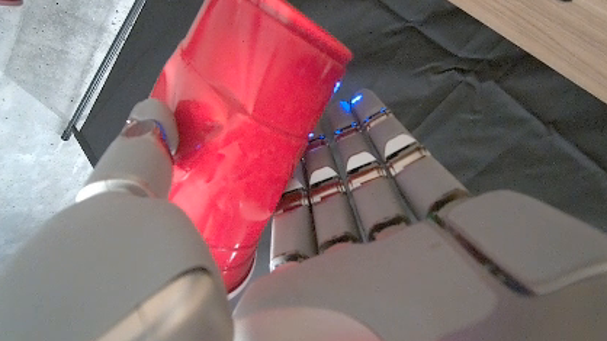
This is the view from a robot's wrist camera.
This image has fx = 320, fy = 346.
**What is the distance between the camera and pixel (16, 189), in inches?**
33.7 inches

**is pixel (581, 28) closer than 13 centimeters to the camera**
no

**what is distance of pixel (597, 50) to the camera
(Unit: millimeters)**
324 millimeters

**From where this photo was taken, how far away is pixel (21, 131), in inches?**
30.9 inches

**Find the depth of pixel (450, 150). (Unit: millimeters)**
506 millimeters

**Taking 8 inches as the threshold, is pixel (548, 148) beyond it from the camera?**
yes

